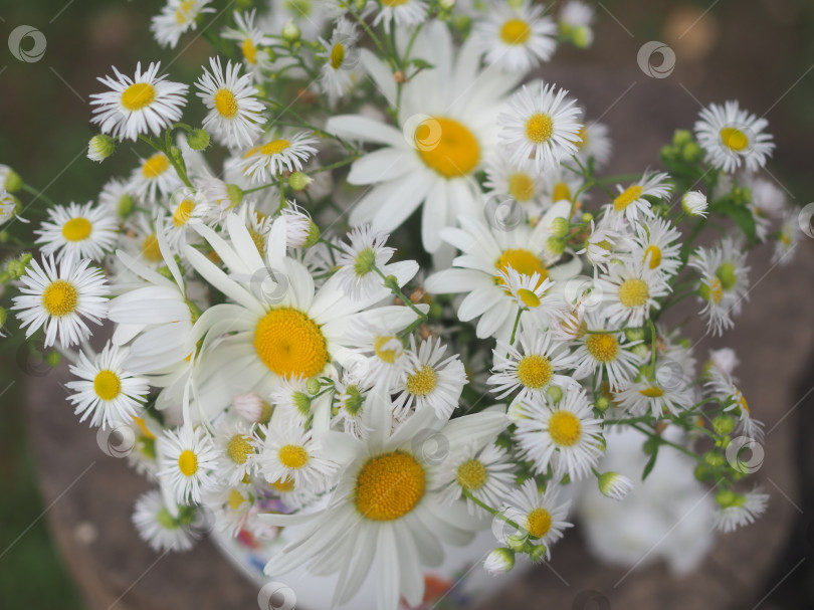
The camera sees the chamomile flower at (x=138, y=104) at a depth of 252 mm.
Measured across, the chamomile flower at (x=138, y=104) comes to 20 mm.
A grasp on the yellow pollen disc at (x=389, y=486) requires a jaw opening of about 16 mm.
